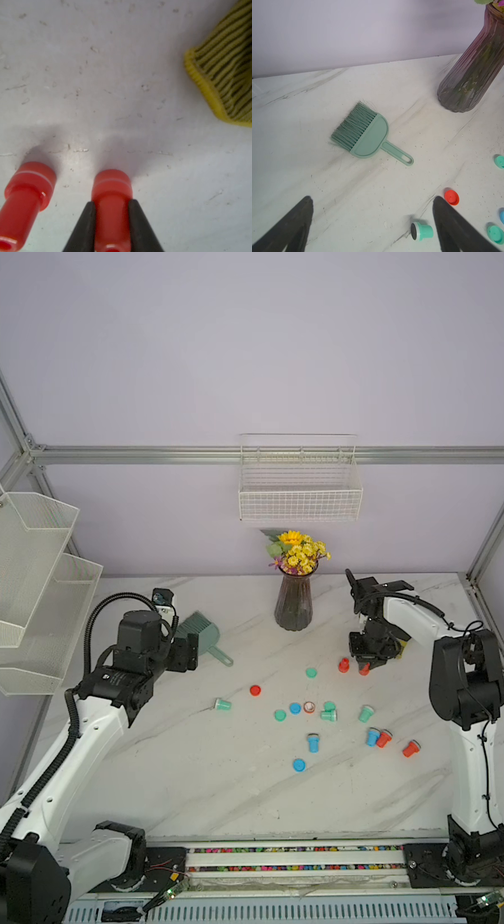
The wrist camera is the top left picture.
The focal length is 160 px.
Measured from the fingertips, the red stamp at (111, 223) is 17 mm away.
